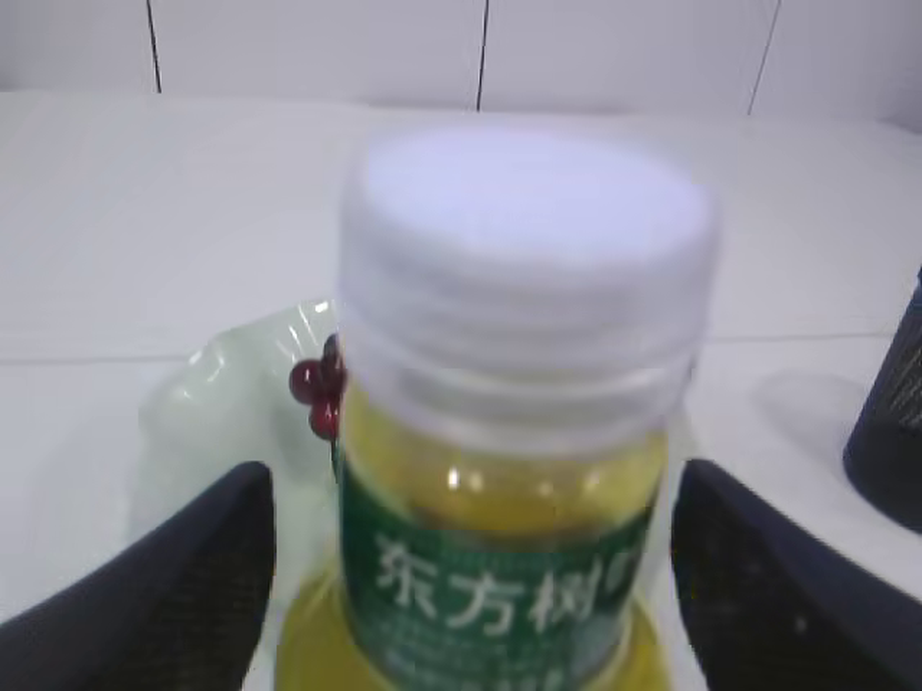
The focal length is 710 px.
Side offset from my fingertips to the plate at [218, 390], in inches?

Left: 4 in

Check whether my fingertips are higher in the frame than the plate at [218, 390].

No

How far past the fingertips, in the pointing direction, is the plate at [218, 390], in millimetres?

170 mm

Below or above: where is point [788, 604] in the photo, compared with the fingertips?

Below

